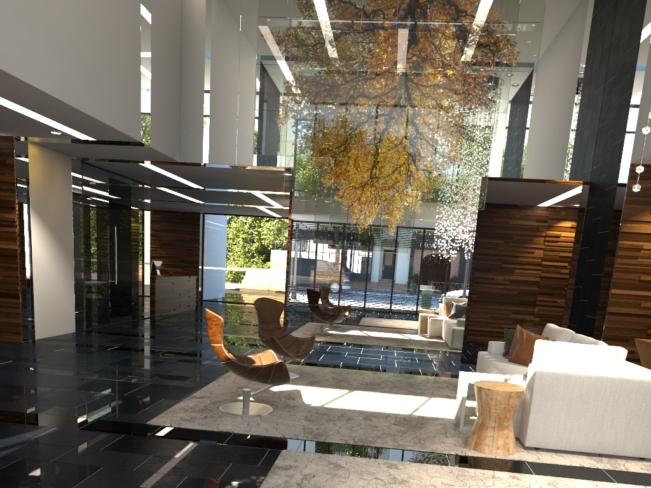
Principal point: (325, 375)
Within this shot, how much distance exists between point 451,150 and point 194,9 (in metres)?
4.44

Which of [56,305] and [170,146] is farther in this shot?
[56,305]

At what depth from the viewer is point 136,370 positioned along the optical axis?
255 inches

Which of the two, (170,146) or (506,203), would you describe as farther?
(506,203)

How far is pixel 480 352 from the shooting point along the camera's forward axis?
6.94 metres

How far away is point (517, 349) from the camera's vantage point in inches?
242

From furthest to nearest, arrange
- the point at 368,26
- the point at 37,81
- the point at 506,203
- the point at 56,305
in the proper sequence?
1. the point at 506,203
2. the point at 56,305
3. the point at 368,26
4. the point at 37,81

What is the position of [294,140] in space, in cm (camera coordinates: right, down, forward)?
(-42, -317, 739)

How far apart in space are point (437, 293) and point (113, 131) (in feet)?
16.3

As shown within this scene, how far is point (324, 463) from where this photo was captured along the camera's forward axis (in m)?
3.80

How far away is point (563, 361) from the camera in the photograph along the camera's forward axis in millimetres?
4449

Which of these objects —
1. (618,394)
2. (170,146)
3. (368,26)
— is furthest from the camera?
(170,146)

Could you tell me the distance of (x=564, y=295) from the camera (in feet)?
36.1

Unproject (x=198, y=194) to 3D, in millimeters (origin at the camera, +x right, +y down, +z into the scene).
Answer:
(-2922, -4163, 12565)

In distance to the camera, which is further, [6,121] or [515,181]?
[515,181]

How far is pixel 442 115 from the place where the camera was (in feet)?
23.4

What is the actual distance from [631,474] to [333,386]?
3185mm

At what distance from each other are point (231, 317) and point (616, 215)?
885 cm

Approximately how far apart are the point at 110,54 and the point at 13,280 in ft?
11.1

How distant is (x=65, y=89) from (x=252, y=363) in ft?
11.1

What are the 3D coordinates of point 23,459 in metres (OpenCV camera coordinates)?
(-1.95, 0.54, 3.54)

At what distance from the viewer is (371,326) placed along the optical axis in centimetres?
865

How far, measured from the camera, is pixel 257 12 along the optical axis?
800 cm
